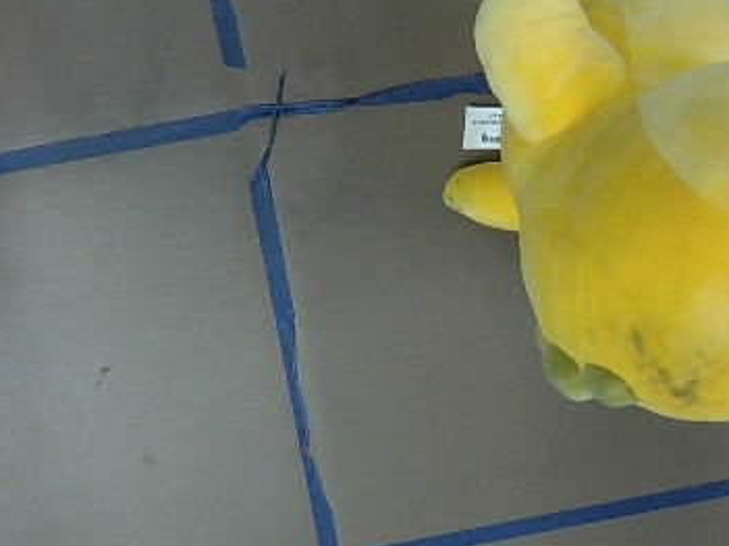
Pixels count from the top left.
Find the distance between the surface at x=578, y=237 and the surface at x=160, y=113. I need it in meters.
0.239
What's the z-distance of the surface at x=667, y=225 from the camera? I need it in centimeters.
26.5
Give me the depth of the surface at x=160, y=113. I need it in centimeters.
45.0
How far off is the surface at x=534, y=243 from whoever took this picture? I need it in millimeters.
303
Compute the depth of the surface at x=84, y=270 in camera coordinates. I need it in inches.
18.3
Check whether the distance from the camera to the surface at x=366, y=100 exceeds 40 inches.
no
